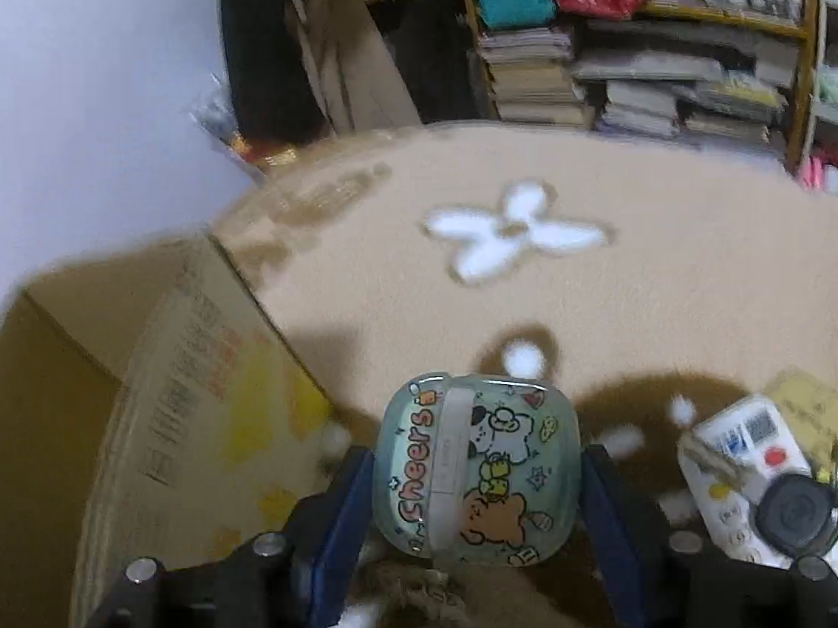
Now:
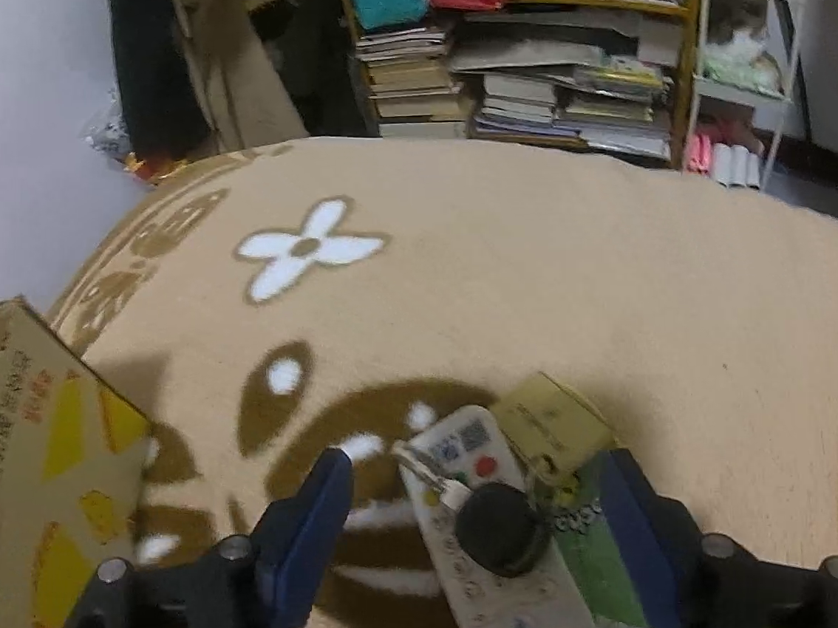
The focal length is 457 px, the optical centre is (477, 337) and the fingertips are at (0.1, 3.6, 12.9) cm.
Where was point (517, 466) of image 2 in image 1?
[803, 457]
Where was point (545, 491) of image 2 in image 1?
[825, 479]
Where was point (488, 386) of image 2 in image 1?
[741, 381]
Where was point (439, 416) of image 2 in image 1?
[706, 409]
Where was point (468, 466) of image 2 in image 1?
[757, 457]
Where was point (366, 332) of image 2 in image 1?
[612, 321]
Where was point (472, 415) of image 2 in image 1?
[758, 406]
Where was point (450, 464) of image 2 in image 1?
[738, 455]
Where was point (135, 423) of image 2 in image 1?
[319, 406]
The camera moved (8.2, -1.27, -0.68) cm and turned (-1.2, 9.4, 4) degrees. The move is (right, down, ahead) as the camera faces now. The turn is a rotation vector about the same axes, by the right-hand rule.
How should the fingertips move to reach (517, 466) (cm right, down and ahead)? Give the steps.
Same point in image 1: (803, 457)
Lens distortion: too large to triangulate
Depth ≈ 15.2 cm
Right of the camera = (x - centre x) × depth / focal length = (517 - 477) × 15.2 / 457 = 1.3 cm
Down from the camera = (y - centre y) × depth / focal length = (466 - 337) × 15.2 / 457 = 4.3 cm
From the fingertips = (right, down, depth) - fingertips = (1.3, 4.3, 15.2) - (0.1, 3.6, 12.9) = (1.2, 0.7, 2.3) cm
Between the fingers? no
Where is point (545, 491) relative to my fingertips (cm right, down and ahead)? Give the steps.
Same point in image 1: (825, 479)
Lens distortion: too large to triangulate
Depth ≈ 14.3 cm
Right of the camera ≈ 2.3 cm
Down from the camera ≈ 5.1 cm
From the fingertips = (right, down, depth) - fingertips = (2.3, 5.1, 14.3) - (0.1, 3.6, 12.9) = (2.2, 1.5, 1.4) cm
Between the fingers? maybe
